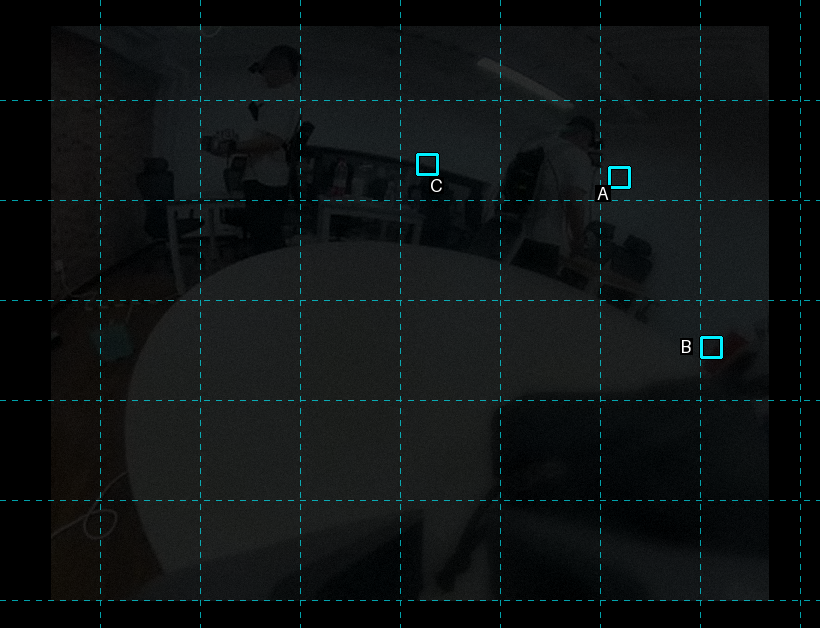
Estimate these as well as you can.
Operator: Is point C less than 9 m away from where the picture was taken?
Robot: yes
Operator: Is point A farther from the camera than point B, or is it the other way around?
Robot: point A
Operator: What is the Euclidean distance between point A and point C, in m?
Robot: 2.6 m
